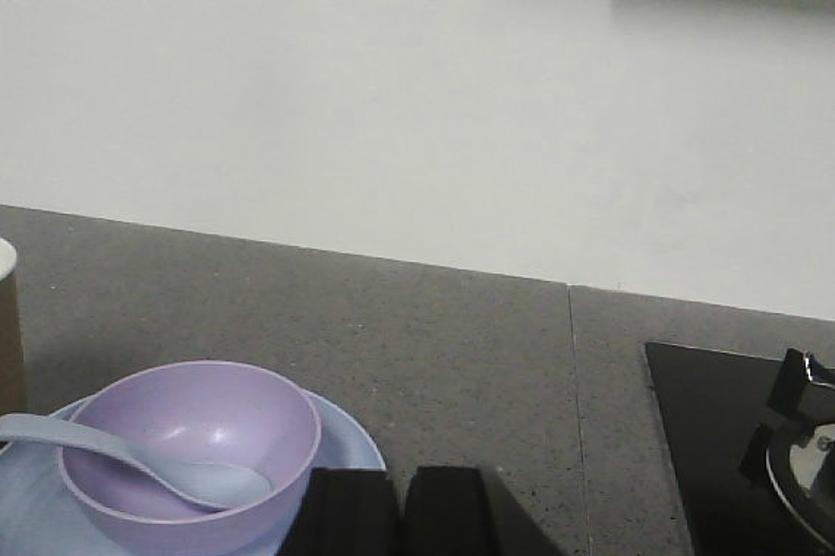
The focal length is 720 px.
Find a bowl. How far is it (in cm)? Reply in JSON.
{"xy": [194, 410], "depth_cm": 44.1}
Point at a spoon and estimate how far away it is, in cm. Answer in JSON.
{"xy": [214, 486], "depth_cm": 41.8}
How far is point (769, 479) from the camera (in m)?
0.480
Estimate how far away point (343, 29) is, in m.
0.646
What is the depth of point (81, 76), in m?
0.707
